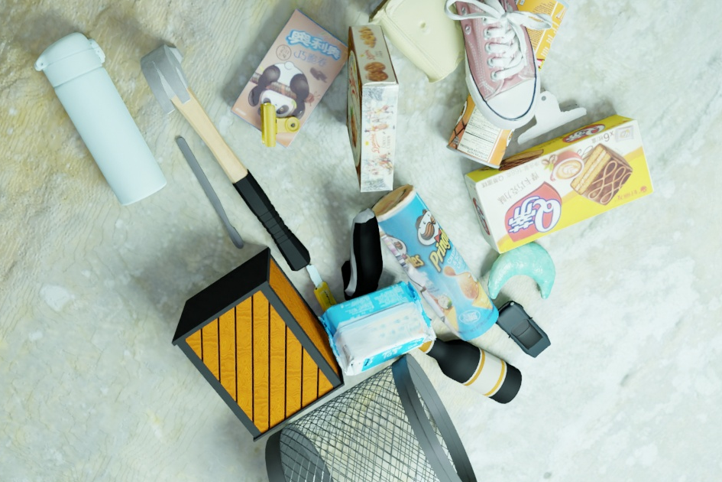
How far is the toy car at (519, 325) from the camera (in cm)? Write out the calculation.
Edges: (502, 306), (541, 352)
Real span across the view ≈ 8.8 cm
Span in pixels = √((541 - 502)² + (352 - 306)²) = 60 px
Focal length ≈ 700 px
Distance from the camera = focal length · real span / span in pixels = 700 · 8.8 / 60 = 102.7 cm
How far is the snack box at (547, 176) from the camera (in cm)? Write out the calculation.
Edges: (477, 216), (643, 149)
Real span across the view ≈ 24.3 cm
Span in pixels = √((643 - 477)² + (216 - 149)²) = 179 px
Distance from the camera = focal length · real span / span in pixels = 700 · 24.3 / 179 = 95.0 cm
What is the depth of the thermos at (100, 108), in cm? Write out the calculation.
Edges: (57, 40), (154, 193)
Real span across the view ≈ 22.3 cm
Span in pixels = √((154 - 57)² + (193 - 40)²) = 181 px
Distance from the camera = focal length · real span / span in pixels = 700 · 22.3 / 181 = 86.2 cm
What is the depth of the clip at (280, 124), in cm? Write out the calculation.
Edges: (270, 102), (270, 147)
Real span across the view ≈ 5.6 cm
Span in pixels = 147 - 102 = 45 px
Distance from the camera = focal length · real span / span in pixels = 700 · 5.6 / 45 = 87.1 cm
